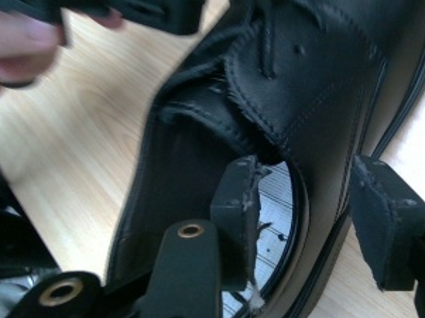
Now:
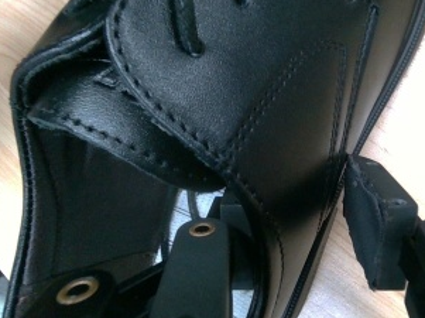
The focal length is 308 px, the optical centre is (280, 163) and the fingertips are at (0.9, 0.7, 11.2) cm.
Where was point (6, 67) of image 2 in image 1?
[93, 100]
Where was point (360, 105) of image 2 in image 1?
[373, 127]
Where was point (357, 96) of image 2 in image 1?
[370, 120]
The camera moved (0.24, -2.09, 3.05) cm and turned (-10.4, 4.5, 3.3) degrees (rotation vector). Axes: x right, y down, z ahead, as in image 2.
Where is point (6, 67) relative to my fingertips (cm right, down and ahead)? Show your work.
In image 1: (93, 100)
Lens distortion: small
Corrected for the turn = (93, 100) rotated by (10.4, -4.5, -3.3) degrees = (41, 47)
Shift in x = 41 - 6 = 35 px
Pixels from centre = 41 - 280 = -239 px
Depth = (focal length · move right - pixels from centre · move ahead) / shift = (308 · 0.24 - (-239) · 3.05) / 35 = (73.92 - (-728.95)) / 35 = 802.87 / 35 = 22.9 cm
Right of the camera ≈ -20.6 cm
Down from the camera ≈ -7.3 cm
From the fingertips = (right, down, depth) - fingertips = (-20.6, -7.3, 22.9) - (0.9, 0.7, 11.2) = (-21.5, -8.0, 11.7) cm
Would the fingertips close on that exact spot? no
